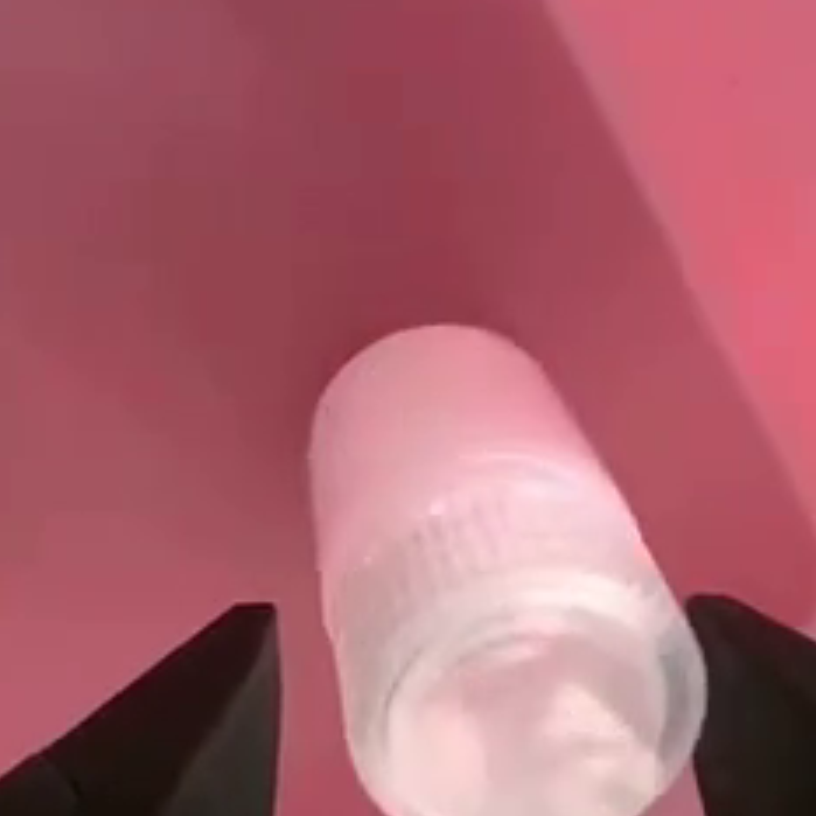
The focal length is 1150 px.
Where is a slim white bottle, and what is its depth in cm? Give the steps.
Pixel: (492, 597)
Opposite edges: (335, 647), (640, 533)
Apparent size = √((640 − 335)² + (647 − 533)²) = 326 px
Real size ≈ 2.9 cm
Depth = focal length × real size / apparent size = 1150 × 2.9 / 326 = 10.2 cm
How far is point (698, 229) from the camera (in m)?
0.152
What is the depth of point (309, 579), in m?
0.165
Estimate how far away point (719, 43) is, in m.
0.144
